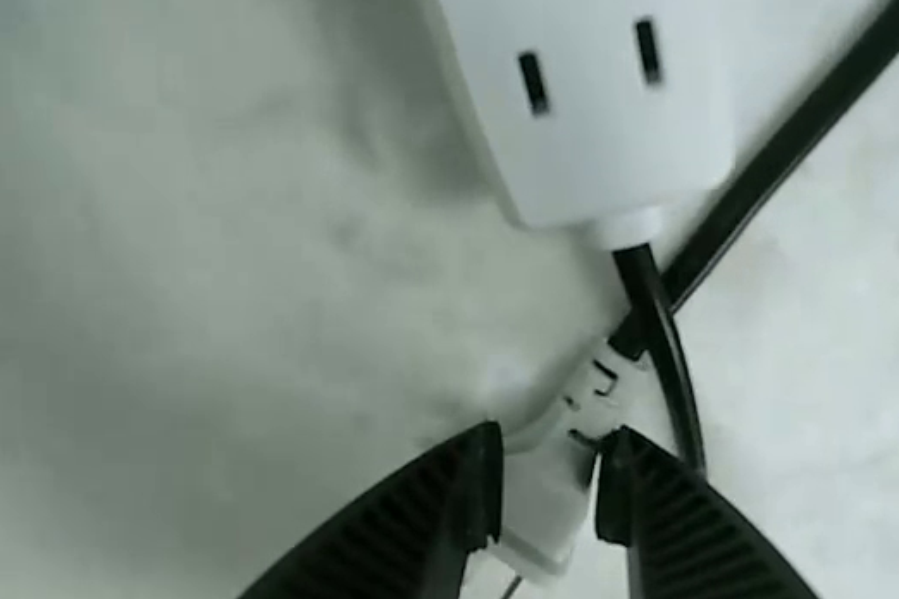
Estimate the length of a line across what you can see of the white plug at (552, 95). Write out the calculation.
Actual size: about 3.0 cm
Opposite edges: (453, 95), (725, 95)
Apparent size = 725 - 453 = 272 px
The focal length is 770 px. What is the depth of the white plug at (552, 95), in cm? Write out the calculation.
Distance from the camera = focal length * actual size / apparent size = 770 * 3.0 / 272 = 8.5 cm
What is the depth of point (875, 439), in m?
0.11
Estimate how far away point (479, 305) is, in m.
0.10
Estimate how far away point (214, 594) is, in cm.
13.0
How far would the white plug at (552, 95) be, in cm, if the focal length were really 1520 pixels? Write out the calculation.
Distance from the camera = focal length * actual size / apparent size = 1520 * 3.0 / 272 = 16.8 cm
